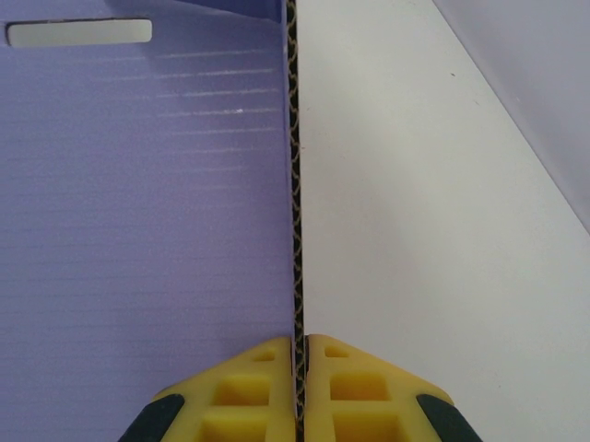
Prompt: How far off is the point at (445, 93) from the point at (214, 376) in cm? Leave out the unit.
Response: 42.0

Prompt: How far off is the point at (573, 285) from the point at (515, 325) in cm? Leave out the unit.
Response: 10.2

Prompt: How far off is the point at (560, 274) from the point at (367, 413) in cm? Leave out the unit.
Response: 39.5

Prompt: Nearer to camera: the point at (447, 76), or the point at (560, 274)?
Response: point at (560, 274)

Prompt: Which is closer to where the photo was taken from, the point at (515, 325) or the point at (445, 93)?
Response: point at (515, 325)

